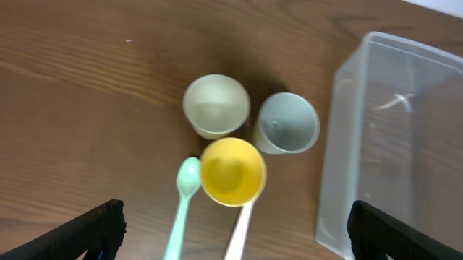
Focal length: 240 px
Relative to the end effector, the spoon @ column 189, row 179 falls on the left.
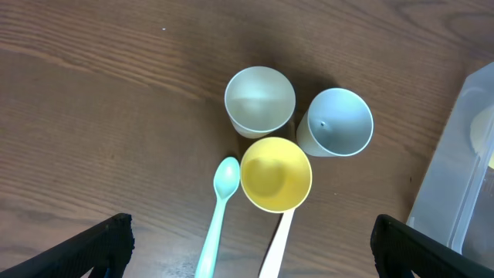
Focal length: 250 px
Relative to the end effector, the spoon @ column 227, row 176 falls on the left.
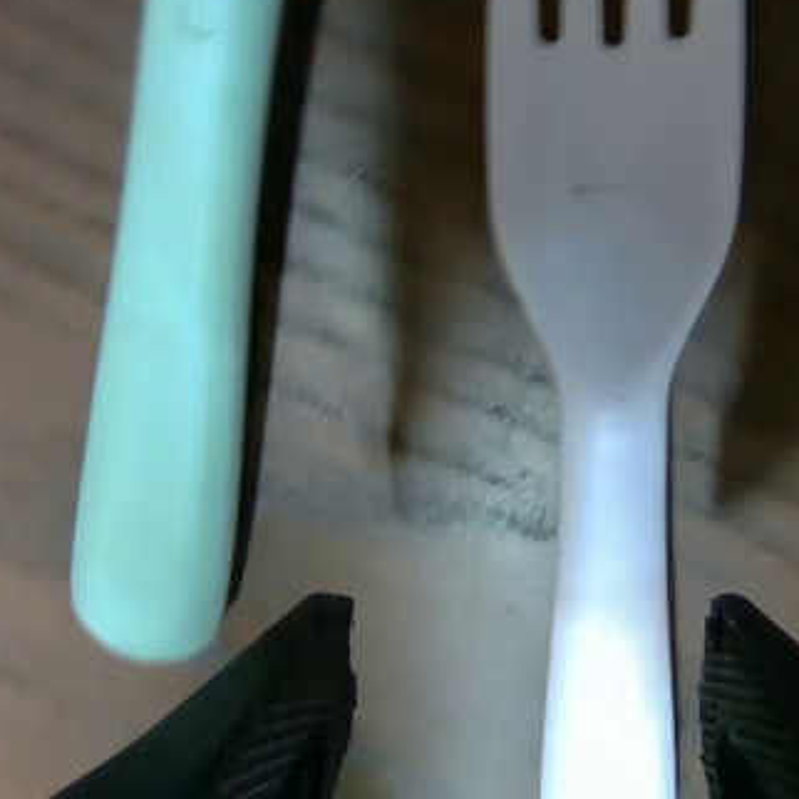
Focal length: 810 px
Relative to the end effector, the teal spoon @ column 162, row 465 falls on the left.
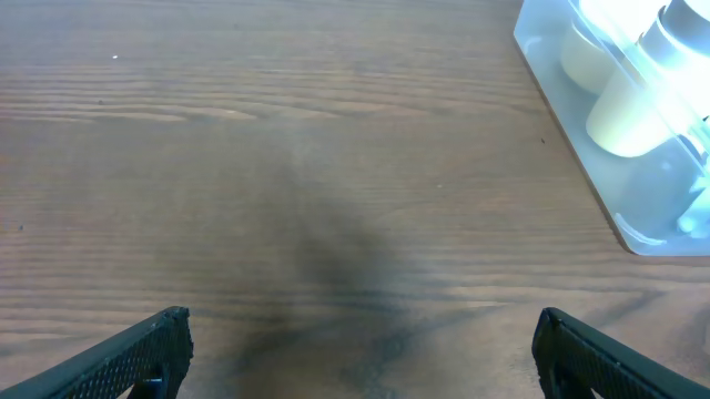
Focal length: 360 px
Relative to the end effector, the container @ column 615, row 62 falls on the right.
